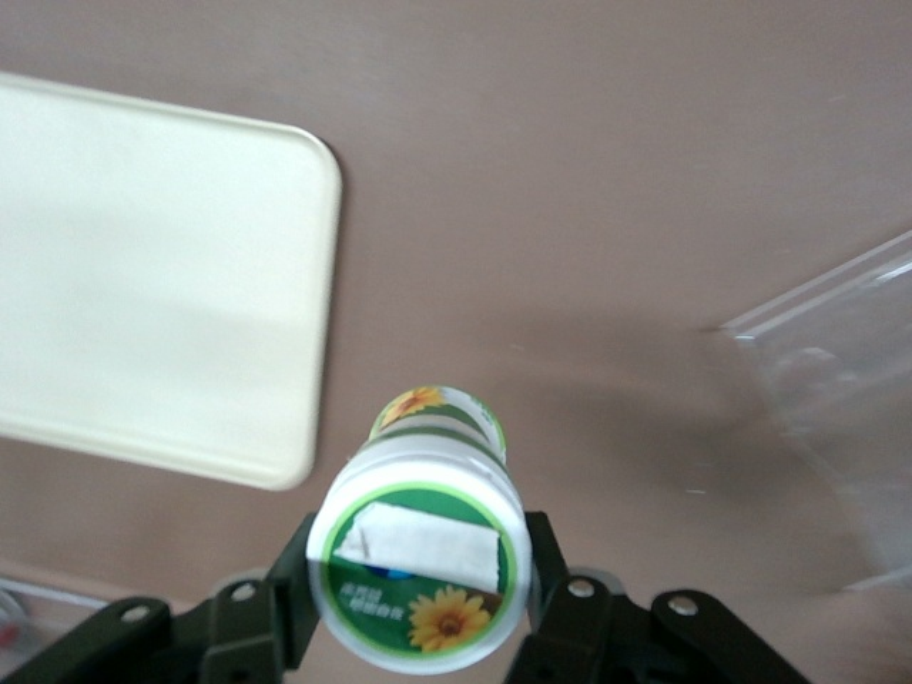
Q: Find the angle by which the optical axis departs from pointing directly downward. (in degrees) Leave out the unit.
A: 16
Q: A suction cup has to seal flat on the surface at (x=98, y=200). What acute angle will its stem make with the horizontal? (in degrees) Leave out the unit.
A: 90
